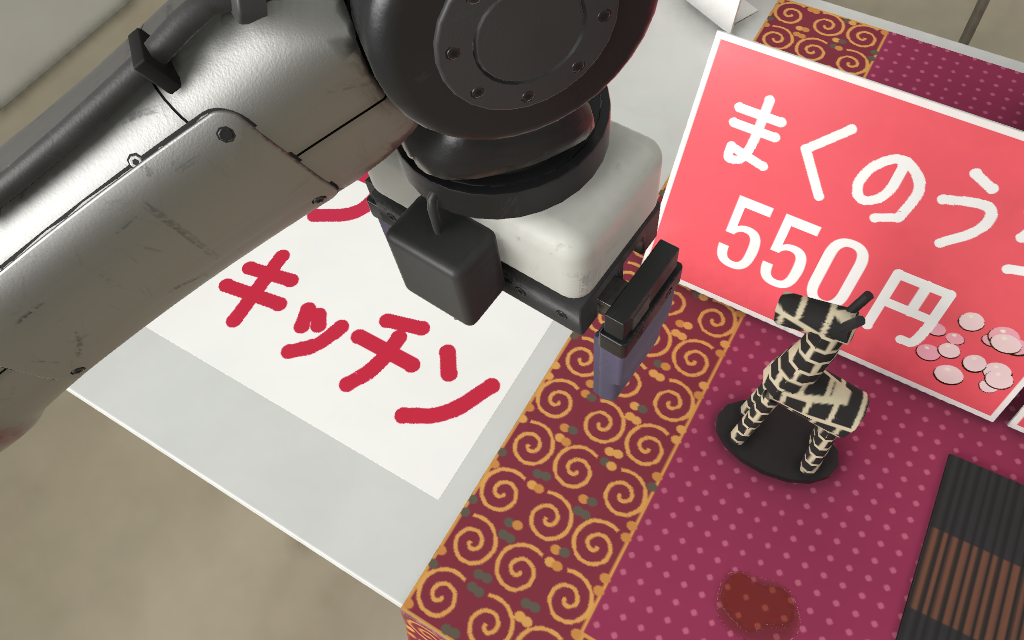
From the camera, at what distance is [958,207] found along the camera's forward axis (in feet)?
1.721

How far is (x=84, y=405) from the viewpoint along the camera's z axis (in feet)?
4.687

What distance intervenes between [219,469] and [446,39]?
534 millimetres

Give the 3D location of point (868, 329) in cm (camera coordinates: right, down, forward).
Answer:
(28.5, 0.8, 60.6)

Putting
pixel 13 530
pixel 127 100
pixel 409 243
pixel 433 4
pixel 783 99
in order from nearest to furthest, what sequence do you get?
1. pixel 433 4
2. pixel 127 100
3. pixel 409 243
4. pixel 783 99
5. pixel 13 530

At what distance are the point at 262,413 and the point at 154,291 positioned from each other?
1.459 ft

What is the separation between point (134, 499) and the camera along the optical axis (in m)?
1.333

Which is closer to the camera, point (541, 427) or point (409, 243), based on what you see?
point (409, 243)

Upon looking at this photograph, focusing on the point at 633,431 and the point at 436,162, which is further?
the point at 633,431

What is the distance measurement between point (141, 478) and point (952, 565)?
1.272 meters

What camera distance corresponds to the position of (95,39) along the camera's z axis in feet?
6.353

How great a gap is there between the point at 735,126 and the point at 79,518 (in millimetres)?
1286

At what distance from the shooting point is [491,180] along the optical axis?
0.733ft

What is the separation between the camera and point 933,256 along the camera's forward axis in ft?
1.807

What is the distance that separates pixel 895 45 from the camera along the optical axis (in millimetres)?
806

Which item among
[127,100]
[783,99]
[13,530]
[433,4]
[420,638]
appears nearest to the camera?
[433,4]

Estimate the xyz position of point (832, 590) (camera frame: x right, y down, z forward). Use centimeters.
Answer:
(23.0, 19.4, 54.4)

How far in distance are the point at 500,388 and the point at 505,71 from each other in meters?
0.474

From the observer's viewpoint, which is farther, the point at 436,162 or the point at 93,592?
the point at 93,592

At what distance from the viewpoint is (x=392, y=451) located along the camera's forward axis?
0.613m

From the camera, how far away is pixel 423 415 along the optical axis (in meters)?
0.627

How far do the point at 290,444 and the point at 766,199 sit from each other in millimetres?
428

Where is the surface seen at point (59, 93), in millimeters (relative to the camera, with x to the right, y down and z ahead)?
(-1102, -551, 1846)
